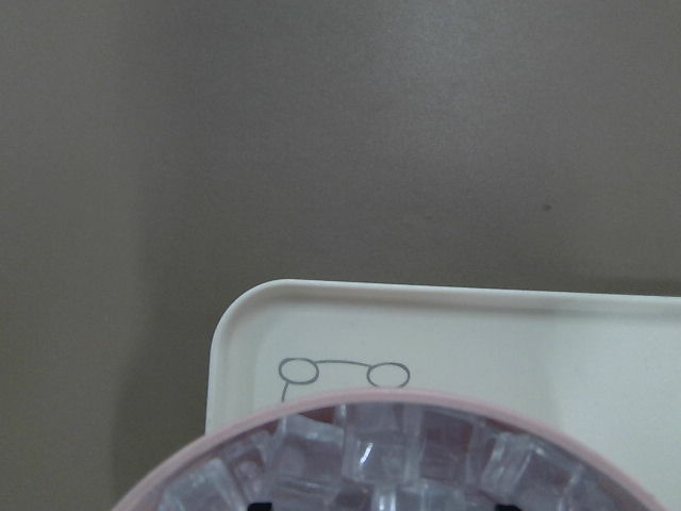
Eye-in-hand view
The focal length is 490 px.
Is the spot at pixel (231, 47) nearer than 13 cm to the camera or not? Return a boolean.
false
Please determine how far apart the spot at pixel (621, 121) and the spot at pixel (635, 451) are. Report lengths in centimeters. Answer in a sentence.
The segment joining the spot at pixel (621, 121) and the spot at pixel (635, 451) has a length of 15 cm.
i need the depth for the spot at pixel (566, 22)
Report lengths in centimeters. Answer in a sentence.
The depth of the spot at pixel (566, 22) is 23 cm.
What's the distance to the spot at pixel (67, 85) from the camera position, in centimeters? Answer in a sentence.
The estimated depth of the spot at pixel (67, 85) from the camera is 25 cm.
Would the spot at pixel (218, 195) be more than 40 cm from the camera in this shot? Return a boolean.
false
